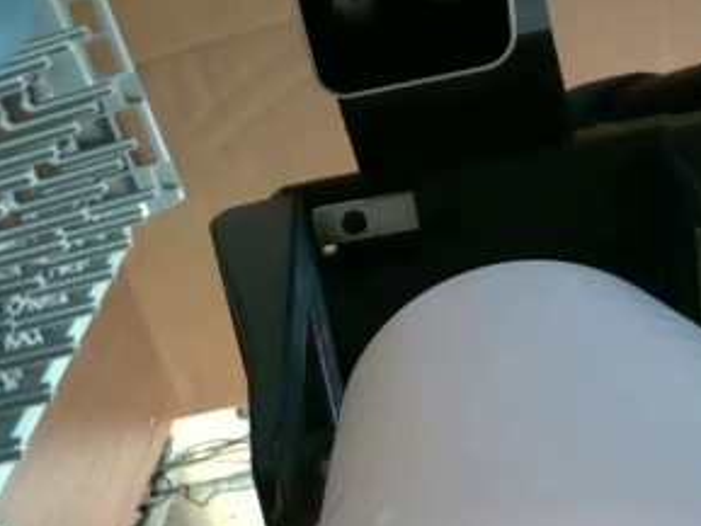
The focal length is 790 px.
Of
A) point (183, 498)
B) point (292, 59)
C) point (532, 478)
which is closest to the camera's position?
point (532, 478)

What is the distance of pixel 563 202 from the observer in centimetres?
17.0

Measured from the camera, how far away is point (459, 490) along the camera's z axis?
0.205 ft

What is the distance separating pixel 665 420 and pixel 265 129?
2.545 feet

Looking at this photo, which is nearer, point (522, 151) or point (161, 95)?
point (522, 151)

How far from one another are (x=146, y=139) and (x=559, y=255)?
0.69 meters

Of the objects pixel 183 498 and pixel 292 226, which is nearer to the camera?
pixel 292 226

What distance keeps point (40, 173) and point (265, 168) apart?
0.772ft

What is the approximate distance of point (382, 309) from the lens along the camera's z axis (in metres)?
0.19

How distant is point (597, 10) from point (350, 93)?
645 mm

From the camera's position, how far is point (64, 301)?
2.247 feet

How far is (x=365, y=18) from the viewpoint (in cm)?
16.1

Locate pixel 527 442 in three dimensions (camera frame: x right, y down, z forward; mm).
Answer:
(15, 15, 65)

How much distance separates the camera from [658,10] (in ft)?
2.44

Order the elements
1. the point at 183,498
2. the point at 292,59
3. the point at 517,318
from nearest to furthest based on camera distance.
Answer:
the point at 517,318 < the point at 292,59 < the point at 183,498

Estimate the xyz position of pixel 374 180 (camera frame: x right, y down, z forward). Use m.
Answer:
(0.005, -0.019, 0.188)

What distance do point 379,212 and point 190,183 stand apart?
2.246ft

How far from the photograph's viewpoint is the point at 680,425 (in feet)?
0.21

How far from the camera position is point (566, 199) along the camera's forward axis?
0.17m

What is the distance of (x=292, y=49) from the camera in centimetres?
78.7

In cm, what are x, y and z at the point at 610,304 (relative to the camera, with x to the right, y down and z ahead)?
(3.2, 0.5, 9.9)

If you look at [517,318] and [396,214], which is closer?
[517,318]

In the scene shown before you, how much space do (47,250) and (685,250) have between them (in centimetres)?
49.7
